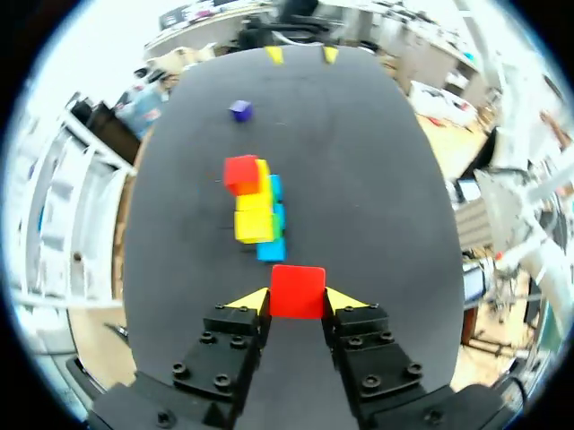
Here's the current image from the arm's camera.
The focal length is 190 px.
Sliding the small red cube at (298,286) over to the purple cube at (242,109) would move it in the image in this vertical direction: up.
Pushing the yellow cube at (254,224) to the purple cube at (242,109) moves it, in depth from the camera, farther
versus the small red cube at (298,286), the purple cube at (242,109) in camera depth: farther
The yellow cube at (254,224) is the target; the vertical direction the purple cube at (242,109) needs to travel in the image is down.
